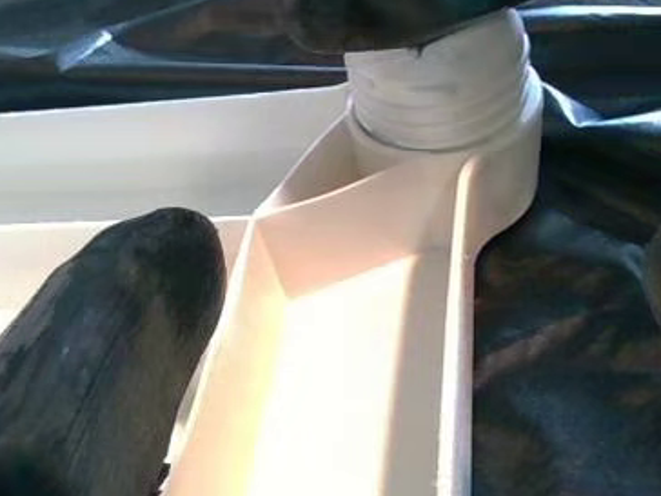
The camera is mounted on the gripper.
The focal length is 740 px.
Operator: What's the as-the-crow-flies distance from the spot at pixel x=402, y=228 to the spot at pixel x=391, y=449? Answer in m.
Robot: roughly 0.058 meters
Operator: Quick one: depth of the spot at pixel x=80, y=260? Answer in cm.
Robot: It's about 8.1 centimeters away.
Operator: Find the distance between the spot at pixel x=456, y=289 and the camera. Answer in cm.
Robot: Roughly 15.8 centimeters from the viewpoint.
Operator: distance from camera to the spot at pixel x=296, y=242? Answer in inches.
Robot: Looks like 7.6 inches.
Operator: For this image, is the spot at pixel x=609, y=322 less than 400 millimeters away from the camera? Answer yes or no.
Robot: Yes.
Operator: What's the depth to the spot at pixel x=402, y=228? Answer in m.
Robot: The depth is 0.194 meters.
